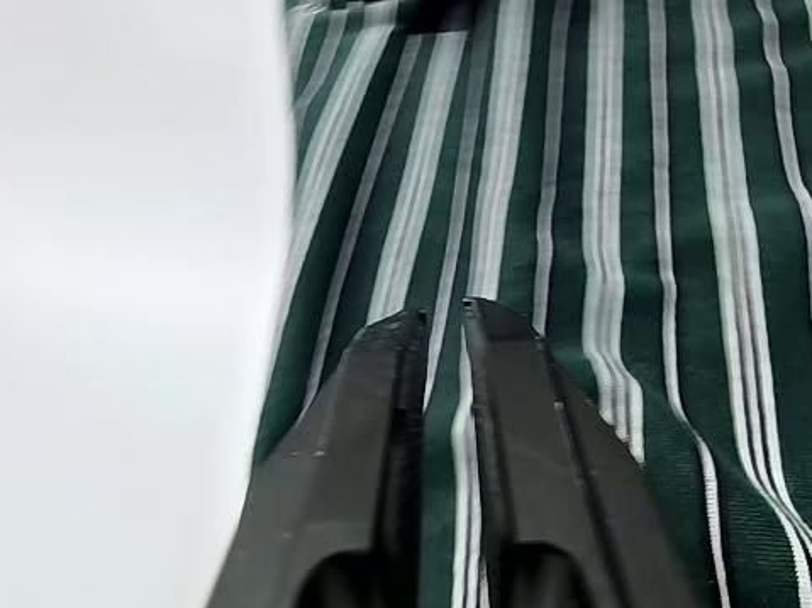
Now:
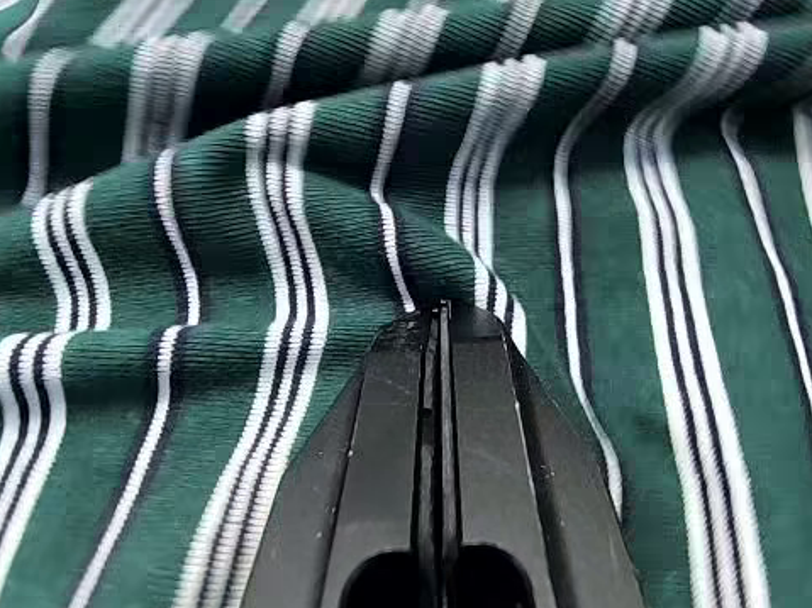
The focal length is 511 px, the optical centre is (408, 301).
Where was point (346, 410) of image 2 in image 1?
on the gripper
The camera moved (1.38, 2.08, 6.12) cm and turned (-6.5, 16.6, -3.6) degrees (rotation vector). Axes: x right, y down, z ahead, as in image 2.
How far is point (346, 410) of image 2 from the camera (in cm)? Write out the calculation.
Match in image 1: it moves with the camera, so can't triangulate
Depth by eye ≈ 6.8 cm
